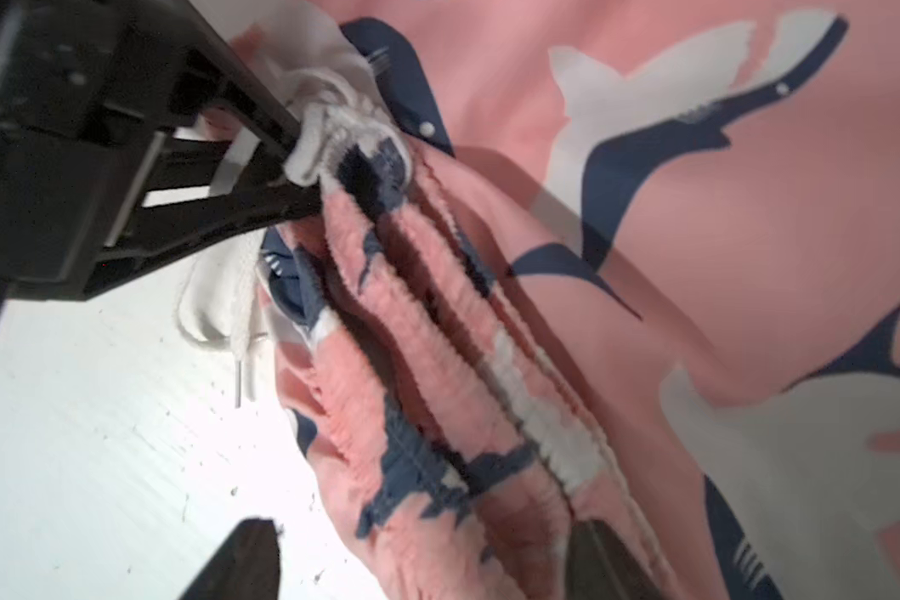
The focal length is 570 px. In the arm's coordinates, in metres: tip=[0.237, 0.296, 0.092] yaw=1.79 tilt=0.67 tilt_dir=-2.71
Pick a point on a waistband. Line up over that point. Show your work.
Waistband: at (439, 353)
Where the gripper would land: (451, 478)
Error right in the image ~ -0.004 m
Error up in the image ~ 0.029 m
Image right, in the arm's axes = (cos(yaw), sin(yaw)) = (cos(1.79), sin(1.79)) = (-0.217, 0.976)
Image up, in the arm's axes = (-sin(yaw), cos(yaw)) = (-0.976, -0.217)
Move = error right * image right + error up * image up = -0.004 * (-0.217, 0.976) + 0.029 * (-0.976, -0.217) = (-0.027, -0.010) m
Goal = tip + move = (0.237, 0.296) + (-0.027, -0.010) = (0.210, 0.286) m
Distance to move = sqrt((-0.027)**2 + (-0.010)**2) = 0.029 m
Already lined up (within 0.02 m)? 0.029 >= 0.02, so no
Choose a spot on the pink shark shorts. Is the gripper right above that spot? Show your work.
Pink shark shorts: at (837, 140)
Where the gripper would land: (451, 478)
Error right in the image ~ 0.106 m
Error up in the image ~ 0.083 m
Image right, in the arm's axes = (cos(yaw), sin(yaw)) = (cos(1.79), sin(1.79)) = (-0.217, 0.976)
Image up, in the arm's axes = (-sin(yaw), cos(yaw)) = (-0.976, -0.217)
Move = error right * image right + error up * image up = 0.106 * (-0.217, 0.976) + 0.083 * (-0.976, -0.217) = (-0.104, 0.085) m
Goal = tip + move = (0.237, 0.296) + (-0.104, 0.085) = (0.133, 0.381) m
Distance to move = sqrt((-0.104)**2 + 0.085**2) = 0.134 m
Lined up (within 0.02 m)? 0.134 >= 0.02, so no
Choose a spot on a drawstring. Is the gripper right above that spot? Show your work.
Drawstring: at (218, 291)
Where the gripper would land: (451, 478)
Error right in the image ~ -0.084 m
Error up in the image ~ 0.046 m
Image right, in the arm's axes = (cos(yaw), sin(yaw)) = (cos(1.79), sin(1.79)) = (-0.217, 0.976)
Image up, in the arm's axes = (-sin(yaw), cos(yaw)) = (-0.976, -0.217)
Move = error right * image right + error up * image up = -0.084 * (-0.217, 0.976) + 0.046 * (-0.976, -0.217) = (-0.027, -0.092) m
Goal = tip + move = (0.237, 0.296) + (-0.027, -0.092) = (0.210, 0.204) m
Distance to move = sqrt((-0.027)**2 + (-0.092)**2) = 0.096 m
Lined up (within 0.02 m)? 0.096 >= 0.02, so no
